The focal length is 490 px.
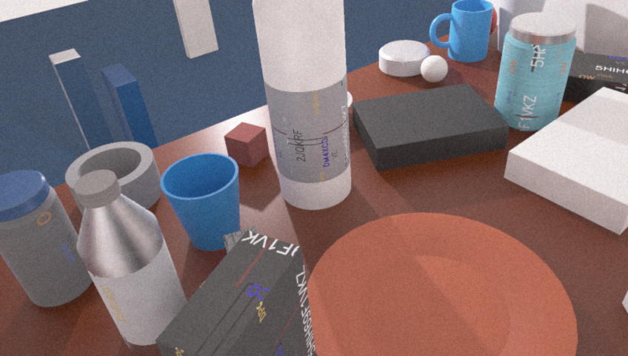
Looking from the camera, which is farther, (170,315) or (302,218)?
(302,218)

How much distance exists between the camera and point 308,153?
0.53 metres

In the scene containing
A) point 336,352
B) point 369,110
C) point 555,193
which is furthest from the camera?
point 369,110

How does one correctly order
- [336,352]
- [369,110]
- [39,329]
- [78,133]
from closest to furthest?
[336,352] < [39,329] < [369,110] < [78,133]

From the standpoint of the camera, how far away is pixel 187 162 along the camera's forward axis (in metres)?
0.54

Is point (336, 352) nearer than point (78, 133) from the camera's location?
Yes

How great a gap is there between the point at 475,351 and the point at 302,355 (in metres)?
0.16

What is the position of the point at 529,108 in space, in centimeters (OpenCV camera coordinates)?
(28.4, -9.1, 65.0)

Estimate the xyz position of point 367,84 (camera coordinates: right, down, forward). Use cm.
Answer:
(9.0, -15.5, 82.3)

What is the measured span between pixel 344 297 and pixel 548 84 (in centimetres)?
39.0

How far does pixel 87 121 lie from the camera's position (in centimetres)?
212.1

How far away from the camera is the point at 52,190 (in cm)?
46.4

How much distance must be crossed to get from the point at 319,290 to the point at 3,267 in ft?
1.18

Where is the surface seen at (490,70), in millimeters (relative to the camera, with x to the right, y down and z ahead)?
(297, -181, 830)

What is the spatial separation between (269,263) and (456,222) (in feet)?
0.96

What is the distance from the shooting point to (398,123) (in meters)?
0.65

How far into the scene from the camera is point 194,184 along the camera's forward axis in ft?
1.83

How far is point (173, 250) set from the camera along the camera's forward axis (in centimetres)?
54.8

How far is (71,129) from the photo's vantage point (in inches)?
101.61

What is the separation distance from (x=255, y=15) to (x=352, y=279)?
0.27 m

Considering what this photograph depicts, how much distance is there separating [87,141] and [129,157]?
5.569 feet

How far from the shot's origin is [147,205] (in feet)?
1.99

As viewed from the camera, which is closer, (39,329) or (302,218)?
(39,329)
